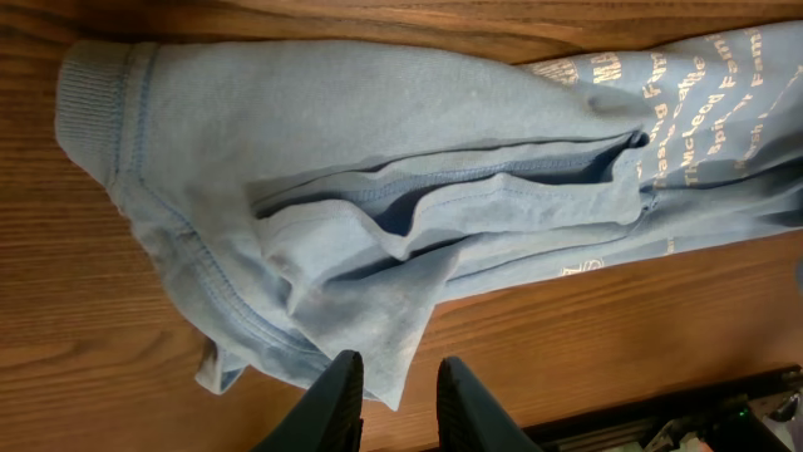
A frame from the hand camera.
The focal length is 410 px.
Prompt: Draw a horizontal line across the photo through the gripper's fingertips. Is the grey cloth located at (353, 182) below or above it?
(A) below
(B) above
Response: (B) above

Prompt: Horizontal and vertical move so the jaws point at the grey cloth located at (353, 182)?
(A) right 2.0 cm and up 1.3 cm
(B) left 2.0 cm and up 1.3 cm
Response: (B) left 2.0 cm and up 1.3 cm

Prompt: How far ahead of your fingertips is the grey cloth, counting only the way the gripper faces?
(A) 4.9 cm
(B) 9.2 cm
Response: (B) 9.2 cm

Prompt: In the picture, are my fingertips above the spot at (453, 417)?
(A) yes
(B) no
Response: (A) yes

